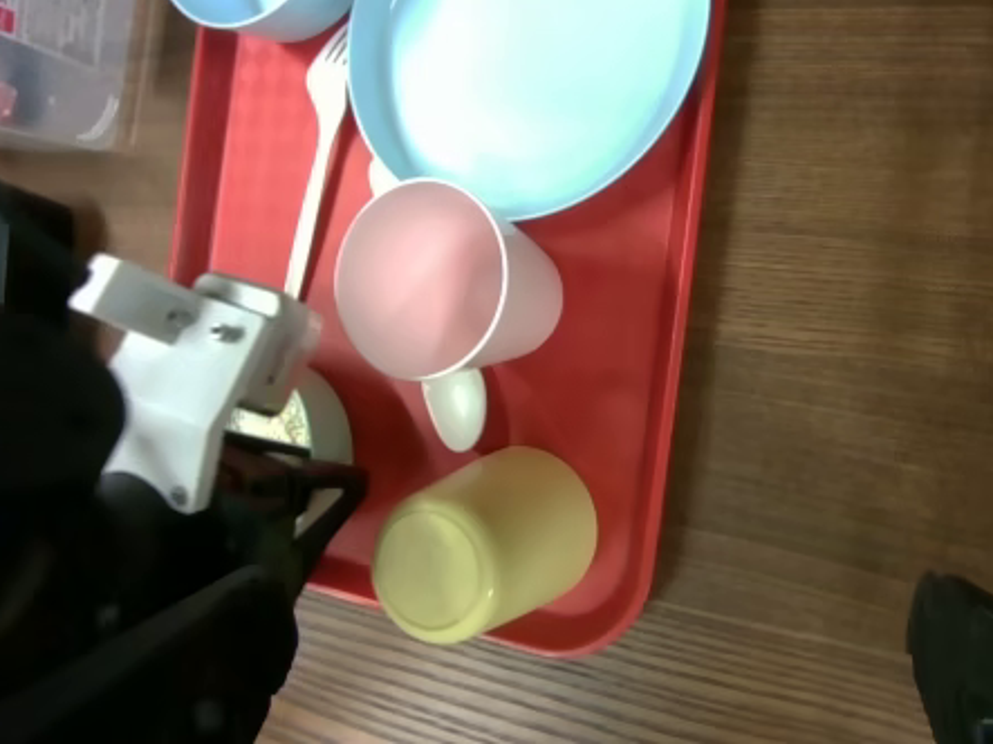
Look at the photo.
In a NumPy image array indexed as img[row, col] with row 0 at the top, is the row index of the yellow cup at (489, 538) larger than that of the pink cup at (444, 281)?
yes
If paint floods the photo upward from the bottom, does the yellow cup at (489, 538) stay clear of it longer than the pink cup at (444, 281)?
no
